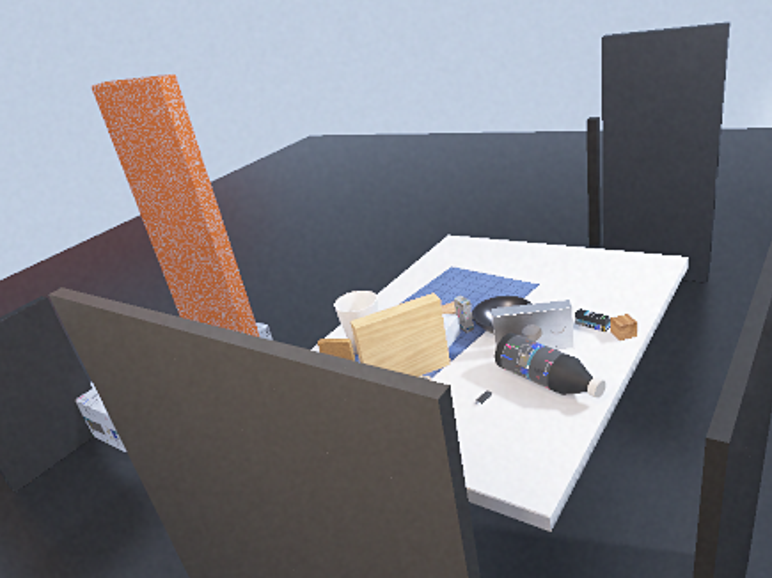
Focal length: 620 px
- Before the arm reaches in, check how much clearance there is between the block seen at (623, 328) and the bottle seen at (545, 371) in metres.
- ~0.138 m
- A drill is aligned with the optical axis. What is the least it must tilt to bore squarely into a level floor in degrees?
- ~63°
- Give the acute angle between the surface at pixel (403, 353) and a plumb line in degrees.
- ~0°
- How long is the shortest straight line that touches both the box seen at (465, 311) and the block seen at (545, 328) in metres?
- ~0.078 m
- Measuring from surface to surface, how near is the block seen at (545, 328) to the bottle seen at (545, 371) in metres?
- ~0.010 m
